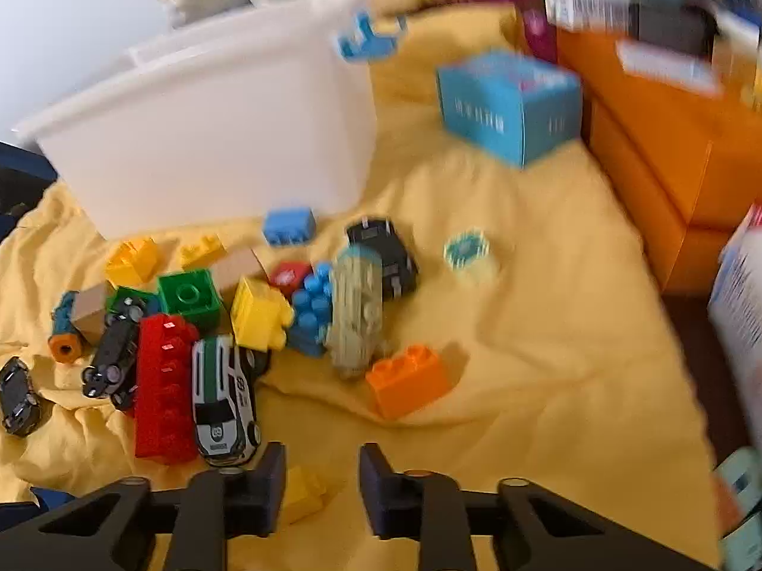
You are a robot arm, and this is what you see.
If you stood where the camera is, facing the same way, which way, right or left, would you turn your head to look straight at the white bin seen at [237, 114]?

Left

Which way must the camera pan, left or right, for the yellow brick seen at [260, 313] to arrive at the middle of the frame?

Left

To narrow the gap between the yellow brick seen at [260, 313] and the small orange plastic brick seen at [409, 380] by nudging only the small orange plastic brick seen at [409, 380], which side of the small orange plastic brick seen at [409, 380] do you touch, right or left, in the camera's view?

Right

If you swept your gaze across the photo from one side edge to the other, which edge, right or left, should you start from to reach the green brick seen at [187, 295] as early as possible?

Left

